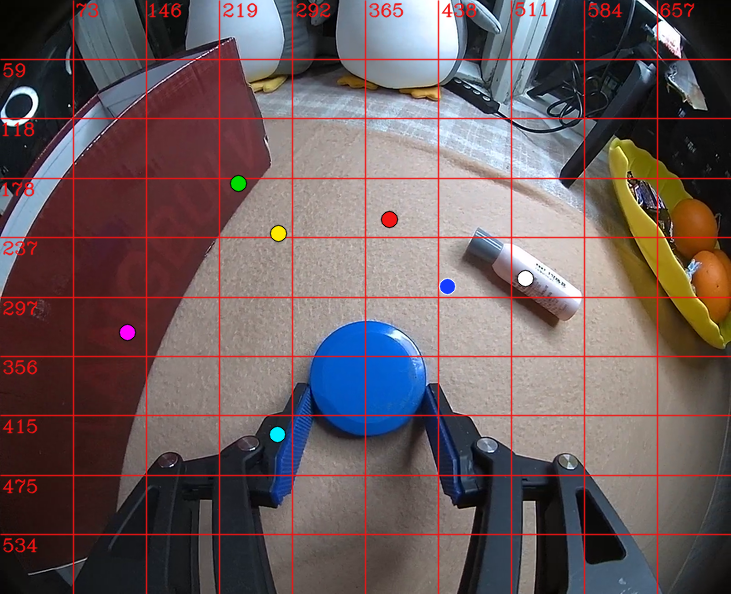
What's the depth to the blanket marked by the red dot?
roughly 157 millimetres
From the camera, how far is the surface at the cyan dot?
roughly 85 millimetres
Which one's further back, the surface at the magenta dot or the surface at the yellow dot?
the surface at the yellow dot
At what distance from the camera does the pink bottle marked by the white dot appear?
roughly 130 millimetres
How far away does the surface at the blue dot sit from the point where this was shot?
roughly 143 millimetres
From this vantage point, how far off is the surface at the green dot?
roughly 147 millimetres
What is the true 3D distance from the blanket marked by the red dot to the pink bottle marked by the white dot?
roughly 83 millimetres
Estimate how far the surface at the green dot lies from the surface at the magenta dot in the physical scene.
roughly 108 millimetres
